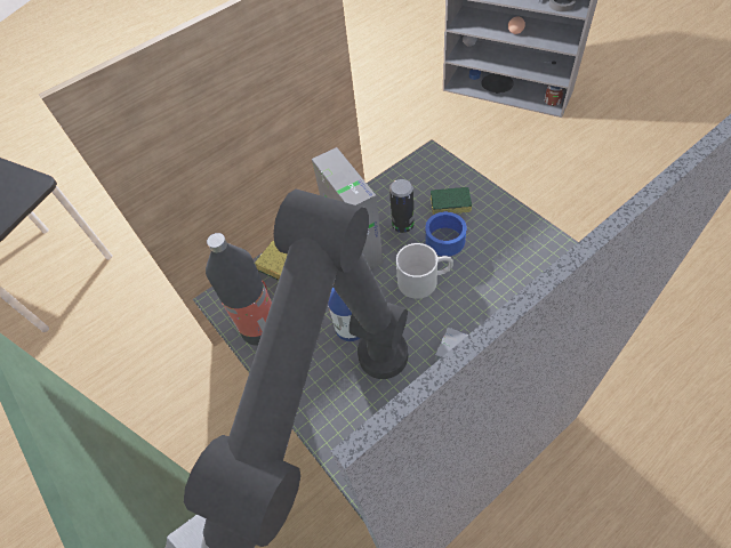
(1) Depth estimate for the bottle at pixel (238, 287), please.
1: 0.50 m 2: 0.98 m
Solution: 2
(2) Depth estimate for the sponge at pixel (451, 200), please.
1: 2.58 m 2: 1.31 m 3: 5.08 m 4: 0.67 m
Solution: 2
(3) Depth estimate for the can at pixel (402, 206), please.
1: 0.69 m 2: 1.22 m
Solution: 2
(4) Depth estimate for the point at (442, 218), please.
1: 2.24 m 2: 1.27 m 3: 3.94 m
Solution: 2
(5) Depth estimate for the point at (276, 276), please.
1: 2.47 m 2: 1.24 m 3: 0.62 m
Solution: 2
